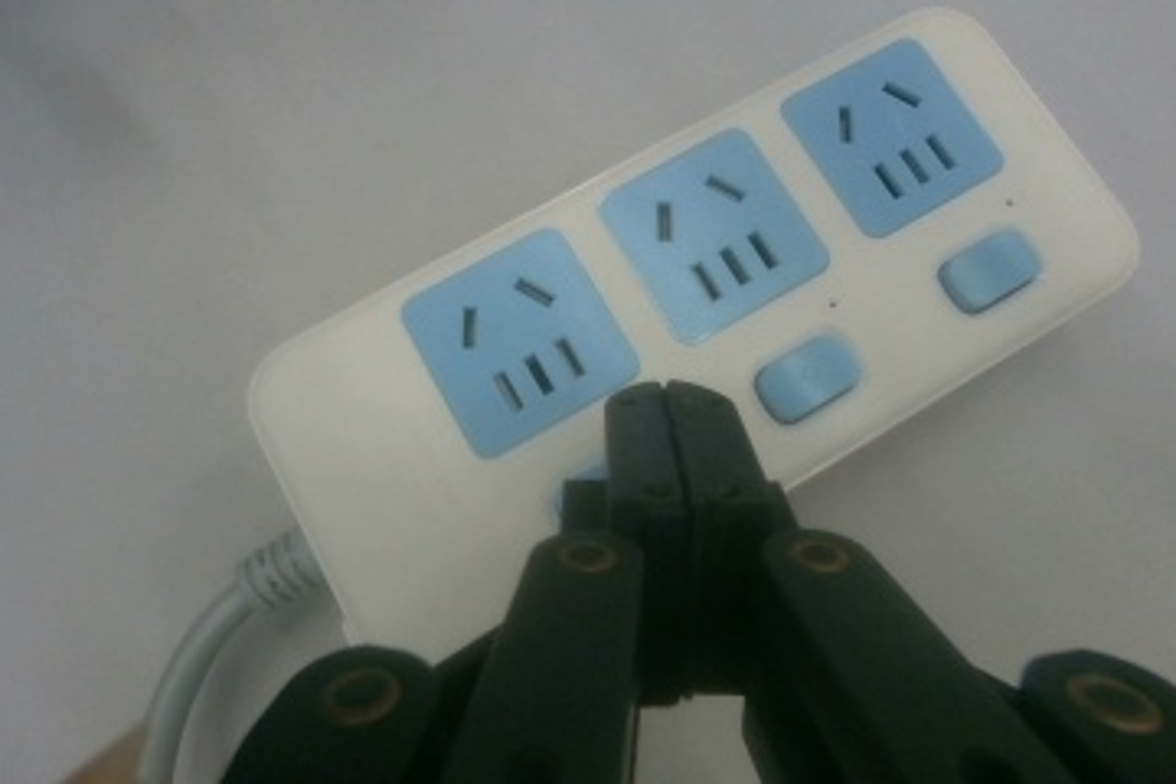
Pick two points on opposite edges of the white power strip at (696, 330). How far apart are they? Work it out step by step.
Actual size ~ 16.2 cm
Edges: (310, 534), (1064, 136)
Size in pixels = sqrt((1064 - 310)**2 + (534 - 136)**2) = 853 px
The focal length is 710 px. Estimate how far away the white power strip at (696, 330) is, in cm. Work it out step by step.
Distance = focal length * actual size / size in pixels = 710 * 16.2 / 853 = 13.5 cm
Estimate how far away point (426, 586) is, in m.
0.12
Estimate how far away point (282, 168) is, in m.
0.17
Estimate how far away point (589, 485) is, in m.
0.09
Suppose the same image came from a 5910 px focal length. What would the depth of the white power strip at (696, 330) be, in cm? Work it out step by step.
Distance = focal length * actual size / size in pixels = 5910 * 16.2 / 853 = 112.2 cm
